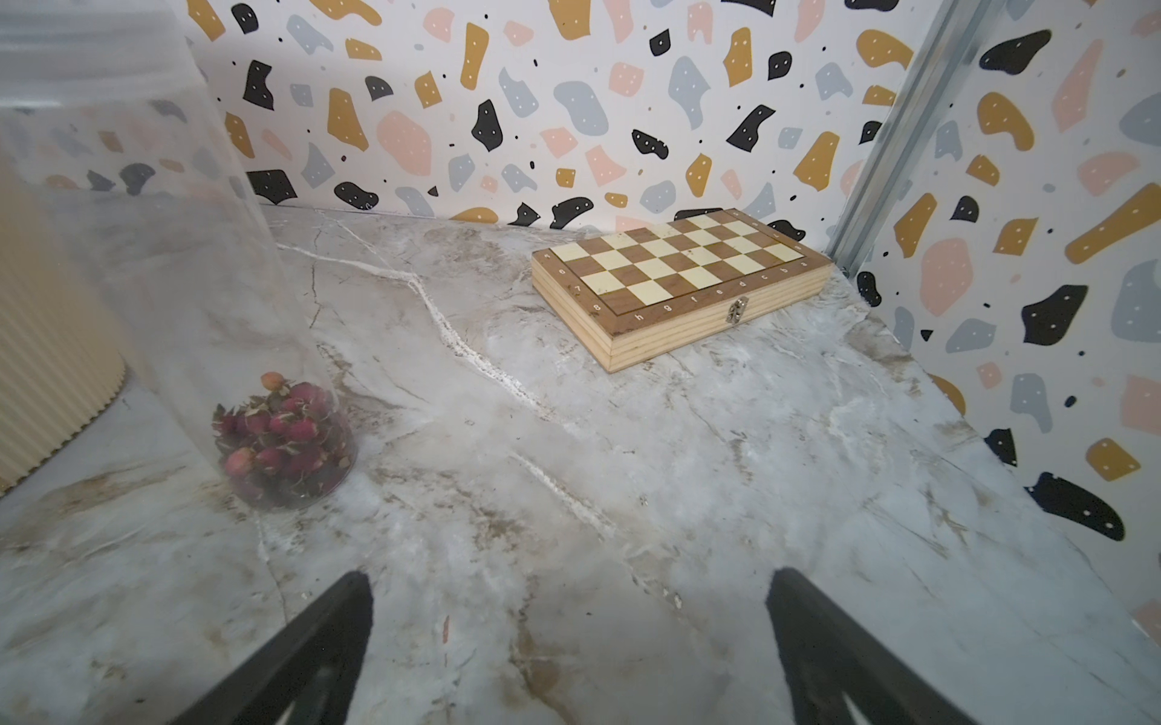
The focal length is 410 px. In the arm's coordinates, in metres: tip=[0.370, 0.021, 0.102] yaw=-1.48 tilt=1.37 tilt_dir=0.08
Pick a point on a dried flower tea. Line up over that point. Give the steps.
Dried flower tea: at (282, 439)
Spot straight below the gripper: (559, 706)
Offset right in the picture ≈ -0.123 m
Offset up in the picture ≈ 0.073 m
Picture right, in the arm's axes = (cos(yaw), sin(yaw)) = (cos(-1.48), sin(-1.48)) = (0.091, -0.996)
Picture up, in the arm's axes = (-sin(yaw), cos(yaw)) = (0.996, 0.091)
Move = offset right × picture right + offset up × picture up = -0.123 × (0.091, -0.996) + 0.073 × (0.996, 0.091) = (0.062, 0.129) m
New position = tip + move = (0.370, 0.021) + (0.062, 0.129) = (0.432, 0.150) m
Distance to move = √(0.062² + 0.129²) = 0.143 m
Lined up before the move (within 0.02 m)? 0.143 ≥ 0.02, so no
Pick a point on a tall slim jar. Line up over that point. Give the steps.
Tall slim jar: at (207, 301)
Spot straight below the gripper: (559, 706)
Offset right in the picture ≈ -0.117 m
Offset up in the picture ≈ 0.067 m
Picture right, in the arm's axes = (cos(yaw), sin(yaw)) = (cos(-1.48), sin(-1.48)) = (0.091, -0.996)
Picture up, in the arm's axes = (-sin(yaw), cos(yaw)) = (0.996, 0.091)
Move = offset right × picture right + offset up × picture up = -0.117 × (0.091, -0.996) + 0.067 × (0.996, 0.091) = (0.056, 0.123) m
New position = tip + move = (0.370, 0.021) + (0.056, 0.123) = (0.426, 0.144) m
Distance to move = √(0.056² + 0.123²) = 0.135 m
Lined up before the move (within 0.02 m)? 0.135 ≥ 0.02, so no
